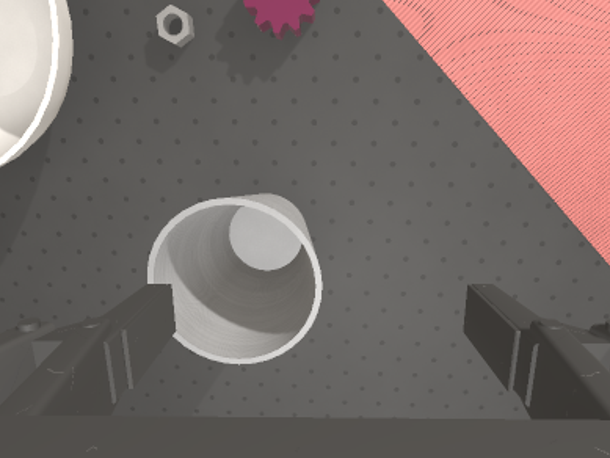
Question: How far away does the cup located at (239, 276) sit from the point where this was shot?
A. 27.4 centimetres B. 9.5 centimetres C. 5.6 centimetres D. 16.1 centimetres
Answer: A

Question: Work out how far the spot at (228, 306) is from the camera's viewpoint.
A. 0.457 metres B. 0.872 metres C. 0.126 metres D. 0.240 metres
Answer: D

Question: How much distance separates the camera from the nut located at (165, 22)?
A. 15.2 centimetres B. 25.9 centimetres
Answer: B

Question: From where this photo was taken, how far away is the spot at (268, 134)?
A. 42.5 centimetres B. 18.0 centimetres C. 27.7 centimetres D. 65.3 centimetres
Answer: C

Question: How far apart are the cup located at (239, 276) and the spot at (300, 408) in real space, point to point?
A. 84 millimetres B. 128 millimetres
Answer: B

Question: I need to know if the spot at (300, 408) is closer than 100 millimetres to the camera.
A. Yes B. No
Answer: B

